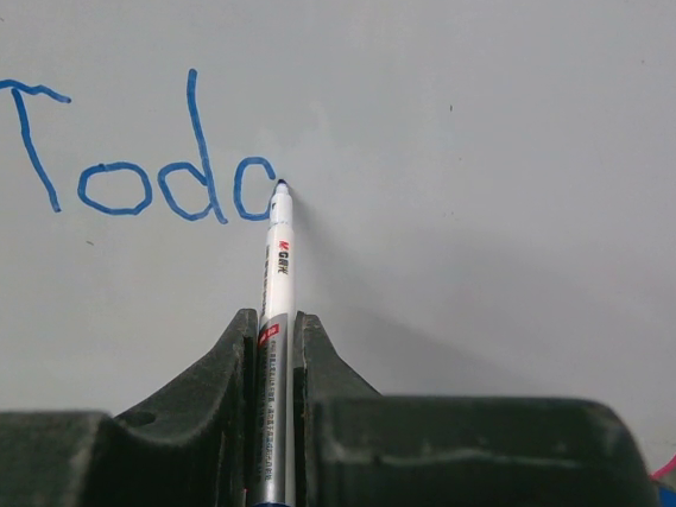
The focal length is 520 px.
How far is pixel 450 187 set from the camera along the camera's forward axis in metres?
0.217

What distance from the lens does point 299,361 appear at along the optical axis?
113 millimetres

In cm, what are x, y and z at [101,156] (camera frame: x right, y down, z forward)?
(-9.1, -3.7, 19.2)

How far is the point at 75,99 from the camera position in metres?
0.180

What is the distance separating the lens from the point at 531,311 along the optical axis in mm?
259

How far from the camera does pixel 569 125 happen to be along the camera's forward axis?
0.210 m

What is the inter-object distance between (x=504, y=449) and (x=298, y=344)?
9.0 centimetres

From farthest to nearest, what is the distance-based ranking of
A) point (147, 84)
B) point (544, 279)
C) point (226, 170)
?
point (544, 279), point (226, 170), point (147, 84)

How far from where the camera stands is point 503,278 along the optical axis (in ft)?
0.807

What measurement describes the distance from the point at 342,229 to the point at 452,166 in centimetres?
5.1

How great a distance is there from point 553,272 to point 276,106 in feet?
0.493

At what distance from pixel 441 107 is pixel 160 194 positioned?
0.375 feet

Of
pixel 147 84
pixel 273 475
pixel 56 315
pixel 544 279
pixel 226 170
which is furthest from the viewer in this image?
pixel 544 279

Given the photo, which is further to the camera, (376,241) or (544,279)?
(544,279)

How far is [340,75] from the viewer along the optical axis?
188 millimetres

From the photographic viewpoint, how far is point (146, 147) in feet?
0.630

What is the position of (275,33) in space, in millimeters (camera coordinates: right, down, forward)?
(-22, -76, 177)

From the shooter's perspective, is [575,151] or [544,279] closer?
[575,151]

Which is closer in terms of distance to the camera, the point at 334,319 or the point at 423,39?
the point at 423,39

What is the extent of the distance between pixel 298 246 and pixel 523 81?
109 mm

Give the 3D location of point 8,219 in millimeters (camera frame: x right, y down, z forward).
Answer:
(-134, -14, 200)

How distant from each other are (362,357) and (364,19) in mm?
155

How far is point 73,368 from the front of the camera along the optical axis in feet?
0.789
